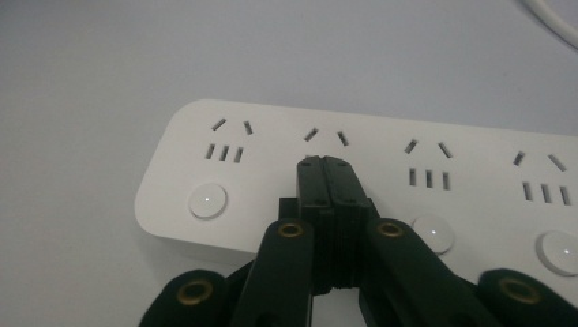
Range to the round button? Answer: Looks like 4.6 in.
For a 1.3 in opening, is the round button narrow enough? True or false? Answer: true
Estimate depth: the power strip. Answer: 4.9 in or so.
